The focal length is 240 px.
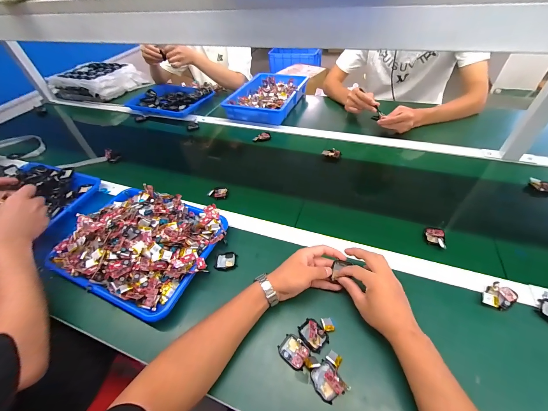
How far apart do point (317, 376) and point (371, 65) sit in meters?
1.041

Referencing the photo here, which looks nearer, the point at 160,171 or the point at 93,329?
the point at 93,329

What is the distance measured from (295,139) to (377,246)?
1.500ft

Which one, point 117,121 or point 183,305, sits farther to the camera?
point 117,121

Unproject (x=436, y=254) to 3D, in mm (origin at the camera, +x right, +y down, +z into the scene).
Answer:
(332, 100, 497)

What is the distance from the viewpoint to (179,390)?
0.323 metres

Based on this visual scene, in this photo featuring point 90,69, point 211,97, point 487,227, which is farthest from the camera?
point 90,69

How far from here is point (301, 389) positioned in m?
0.360

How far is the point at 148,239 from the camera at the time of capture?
0.478m

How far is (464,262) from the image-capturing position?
46.8cm

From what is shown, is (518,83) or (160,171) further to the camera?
(518,83)

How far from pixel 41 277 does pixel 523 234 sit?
43.42 inches

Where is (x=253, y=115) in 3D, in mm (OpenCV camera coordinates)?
(-74, -323, 869)

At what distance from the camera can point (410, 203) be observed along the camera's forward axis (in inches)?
46.92

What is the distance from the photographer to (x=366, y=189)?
4.182 feet

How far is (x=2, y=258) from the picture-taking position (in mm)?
410

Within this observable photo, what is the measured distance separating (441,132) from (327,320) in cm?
79.2

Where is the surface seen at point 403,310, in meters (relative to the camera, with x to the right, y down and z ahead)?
(0.186, 0.151, 0.352)

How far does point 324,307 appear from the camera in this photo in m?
0.433

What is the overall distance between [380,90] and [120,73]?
3.792 feet

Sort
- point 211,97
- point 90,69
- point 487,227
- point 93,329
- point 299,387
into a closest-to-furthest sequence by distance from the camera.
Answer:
point 299,387, point 93,329, point 487,227, point 211,97, point 90,69

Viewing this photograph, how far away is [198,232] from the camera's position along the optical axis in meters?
0.522

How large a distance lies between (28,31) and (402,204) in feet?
4.467
